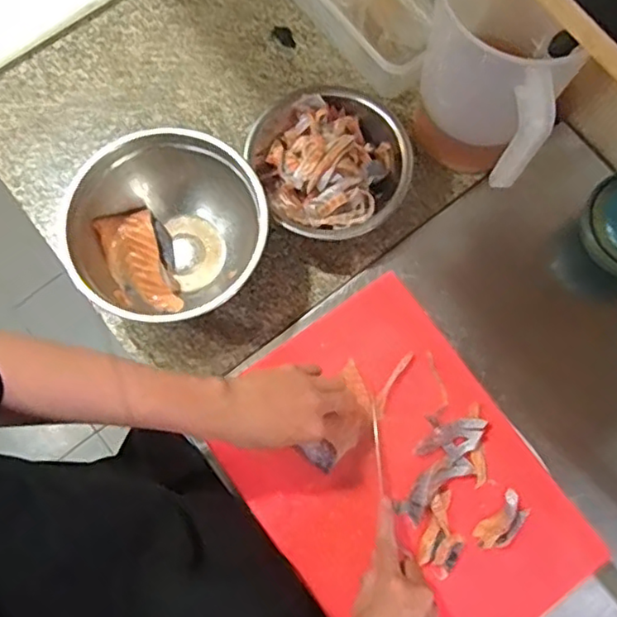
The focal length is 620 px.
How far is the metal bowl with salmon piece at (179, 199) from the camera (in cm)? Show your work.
Opposite edges: (58, 226), (269, 226)
Real span ≈ 23.3 cm
Span in pixels = 269 - 58 = 211 px
Distance from the camera = focal length × real span / span in pixels = 620 × 23.3 / 211 = 68.5 cm
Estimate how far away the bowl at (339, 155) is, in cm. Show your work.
Opposite edges: (244, 156), (414, 157)
Real span ≈ 19.9 cm
Span in pixels = √((414 - 244)² + (157 - 156)²) = 170 px
Distance from the camera = focal length × real span / span in pixels = 620 × 19.9 / 170 = 72.6 cm
